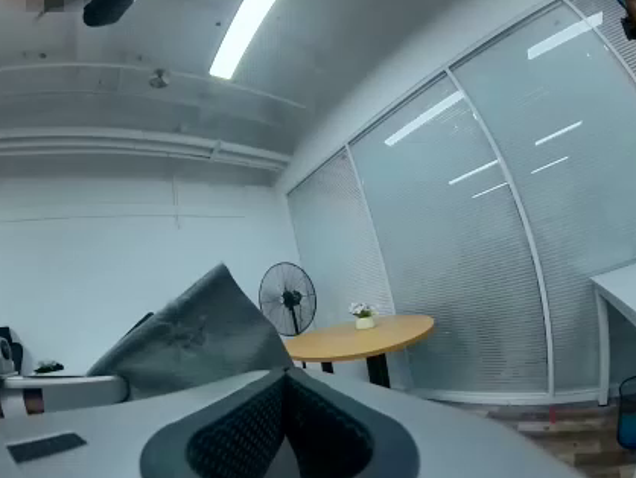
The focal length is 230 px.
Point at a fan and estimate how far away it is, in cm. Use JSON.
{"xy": [286, 296], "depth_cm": 243.5}
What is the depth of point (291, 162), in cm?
282.4
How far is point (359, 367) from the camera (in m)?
2.11
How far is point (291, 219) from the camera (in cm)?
292.9
